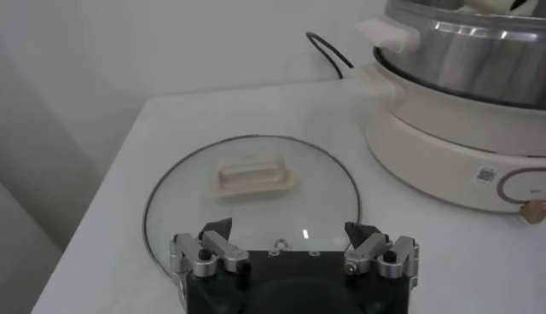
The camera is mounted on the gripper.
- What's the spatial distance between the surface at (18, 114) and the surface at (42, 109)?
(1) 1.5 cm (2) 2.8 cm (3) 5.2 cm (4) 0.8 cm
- 3
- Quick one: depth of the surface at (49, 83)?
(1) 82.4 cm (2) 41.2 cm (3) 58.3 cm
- 3
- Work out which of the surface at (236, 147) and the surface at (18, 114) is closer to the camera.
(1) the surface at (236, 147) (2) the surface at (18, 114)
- 1
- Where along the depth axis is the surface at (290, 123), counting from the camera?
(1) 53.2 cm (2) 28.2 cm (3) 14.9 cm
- 1
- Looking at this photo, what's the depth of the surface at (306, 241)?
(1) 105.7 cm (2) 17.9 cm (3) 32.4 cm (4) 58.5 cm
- 3
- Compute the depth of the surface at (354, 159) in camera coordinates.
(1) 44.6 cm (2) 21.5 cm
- 1
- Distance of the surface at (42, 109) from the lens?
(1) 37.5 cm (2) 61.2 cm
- 2
